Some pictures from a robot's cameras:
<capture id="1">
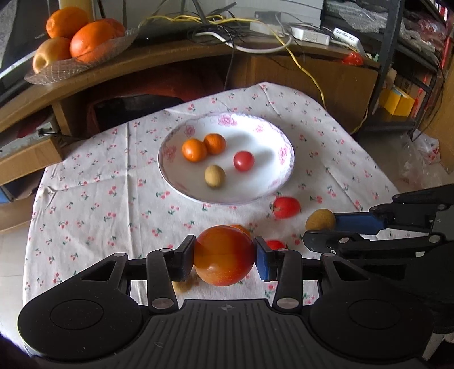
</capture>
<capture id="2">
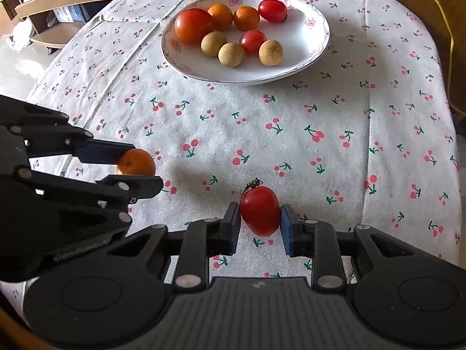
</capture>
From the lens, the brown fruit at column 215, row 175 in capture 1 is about 26 centimeters away.
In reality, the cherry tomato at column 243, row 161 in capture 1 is 3 centimeters wide.
